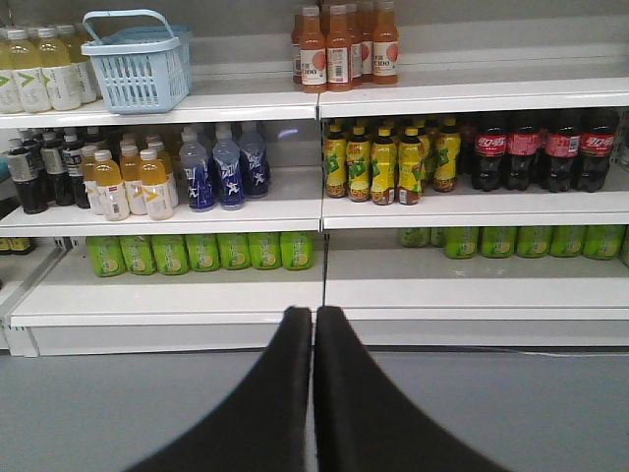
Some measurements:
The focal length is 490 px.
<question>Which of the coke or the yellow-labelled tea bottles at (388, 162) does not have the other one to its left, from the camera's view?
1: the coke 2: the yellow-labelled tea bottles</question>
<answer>2</answer>
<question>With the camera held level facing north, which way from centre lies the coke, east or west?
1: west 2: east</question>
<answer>2</answer>
